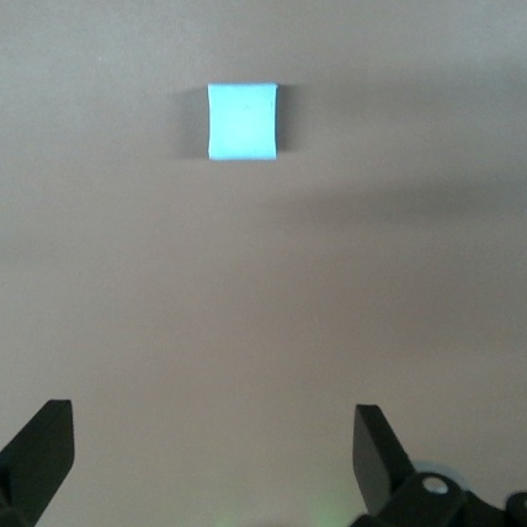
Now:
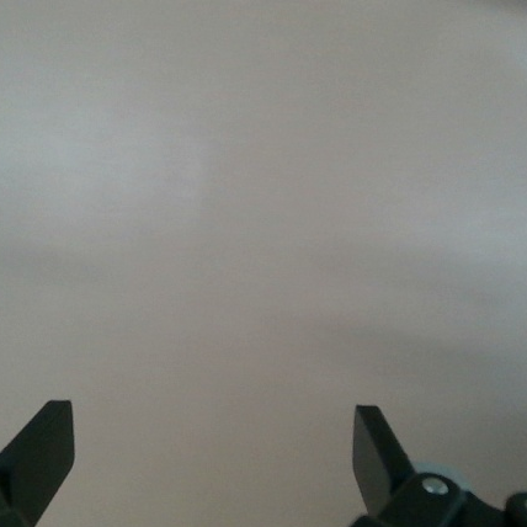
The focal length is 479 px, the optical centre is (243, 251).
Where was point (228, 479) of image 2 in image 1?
[426, 293]
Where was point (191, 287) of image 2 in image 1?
[350, 108]
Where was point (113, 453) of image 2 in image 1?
[308, 300]
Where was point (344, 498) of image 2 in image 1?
out of view
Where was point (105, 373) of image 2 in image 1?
[280, 226]
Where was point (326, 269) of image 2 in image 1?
[498, 41]
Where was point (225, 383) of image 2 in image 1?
[407, 200]
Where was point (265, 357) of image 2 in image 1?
[444, 161]
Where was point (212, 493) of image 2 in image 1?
[413, 310]
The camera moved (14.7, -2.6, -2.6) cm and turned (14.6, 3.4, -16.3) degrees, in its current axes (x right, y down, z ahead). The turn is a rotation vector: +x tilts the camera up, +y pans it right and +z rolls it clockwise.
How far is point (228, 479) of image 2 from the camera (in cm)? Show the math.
Same point in image 1: (426, 293)
Lens distortion: small
Without the rotation = (426, 293) rotated by (-14.6, -3.4, 16.3) degrees = (368, 468)
Parallax in x = 368 − 228 = 140 px
Pixels from centre = 368 − 243 = 125 px
Depth = (focal length × move right − pixels from centre × move ahead) / parallax = (479 × 14.7 − 125 × (-2.6)) / 140 = (7041.3 − (-325)) / 140 = 7366.3 / 140 = 52.6 cm
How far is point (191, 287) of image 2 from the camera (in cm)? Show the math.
Same point in image 1: (350, 108)
Lens distortion: small
Without the rotation = (350, 108) rotated by (-14.6, -3.4, 16.3) degrees = (335, 263)
Parallax in x = 335 − 191 = 144 px
Pixels from centre = 335 − 243 = 92 px
Depth = (focal length × move right − pixels from centre × move ahead) / parallax = (479 × 14.7 − 92 × (-2.6)) / 144 = (7041.3 − (-239.2)) / 144 = 7280.5 / 144 = 50.6 cm
